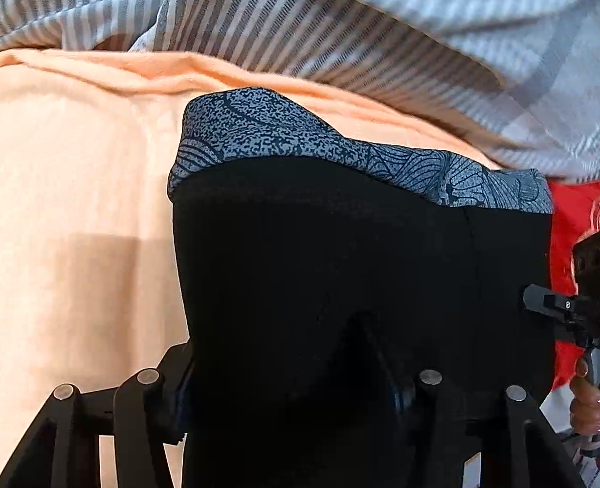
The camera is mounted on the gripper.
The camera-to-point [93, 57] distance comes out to 17.6 cm.
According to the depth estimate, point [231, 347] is 9.0 cm from the camera.
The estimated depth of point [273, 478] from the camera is 7.1 cm.
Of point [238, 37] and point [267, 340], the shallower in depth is point [267, 340].
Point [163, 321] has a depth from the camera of 20.2 cm.
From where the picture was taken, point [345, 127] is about 28.3 cm away.
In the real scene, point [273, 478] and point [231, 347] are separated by 4.5 cm, point to point.
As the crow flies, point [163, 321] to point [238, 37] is 24.0 cm.
